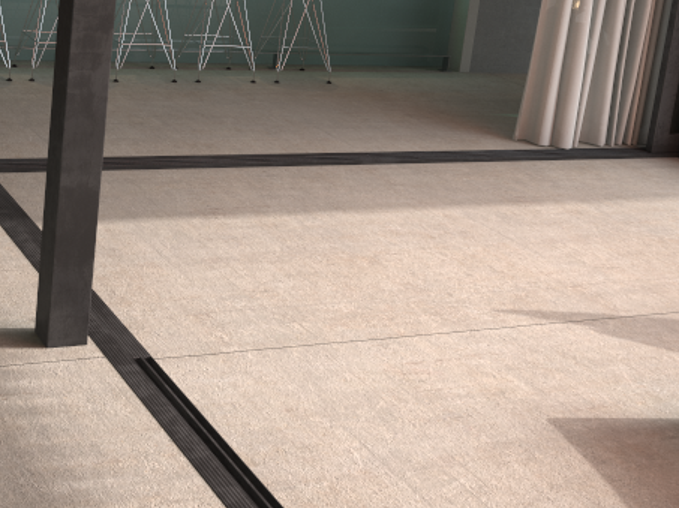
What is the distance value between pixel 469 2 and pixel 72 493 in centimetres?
614

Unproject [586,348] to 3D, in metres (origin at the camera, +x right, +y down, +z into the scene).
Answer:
(0.79, 0.30, 4.39)

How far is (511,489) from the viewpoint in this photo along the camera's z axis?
3.42 m

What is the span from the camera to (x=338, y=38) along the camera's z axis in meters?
8.40

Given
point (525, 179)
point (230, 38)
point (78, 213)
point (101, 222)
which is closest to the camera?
point (78, 213)

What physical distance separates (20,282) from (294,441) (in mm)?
1226

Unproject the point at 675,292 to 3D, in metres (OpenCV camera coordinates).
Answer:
(1.24, 0.14, 5.04)

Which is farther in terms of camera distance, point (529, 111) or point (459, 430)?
point (529, 111)

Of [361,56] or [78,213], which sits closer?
[78,213]

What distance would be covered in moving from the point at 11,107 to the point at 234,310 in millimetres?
2606

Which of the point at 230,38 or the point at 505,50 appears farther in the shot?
the point at 505,50

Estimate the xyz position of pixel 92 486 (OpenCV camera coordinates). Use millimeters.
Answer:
(-572, 534, 3098)

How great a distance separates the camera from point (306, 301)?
445cm

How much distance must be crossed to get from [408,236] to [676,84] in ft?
8.04

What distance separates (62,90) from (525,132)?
12.7 feet

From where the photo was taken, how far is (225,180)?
570cm

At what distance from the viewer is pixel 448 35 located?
8811mm

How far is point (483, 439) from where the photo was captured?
3.66 m

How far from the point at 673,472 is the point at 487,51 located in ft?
18.1

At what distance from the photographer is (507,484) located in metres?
3.43

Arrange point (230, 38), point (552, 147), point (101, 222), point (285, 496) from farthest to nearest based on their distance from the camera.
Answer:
point (230, 38) > point (552, 147) > point (101, 222) > point (285, 496)

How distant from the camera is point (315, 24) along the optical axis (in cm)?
830

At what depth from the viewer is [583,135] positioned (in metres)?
7.16
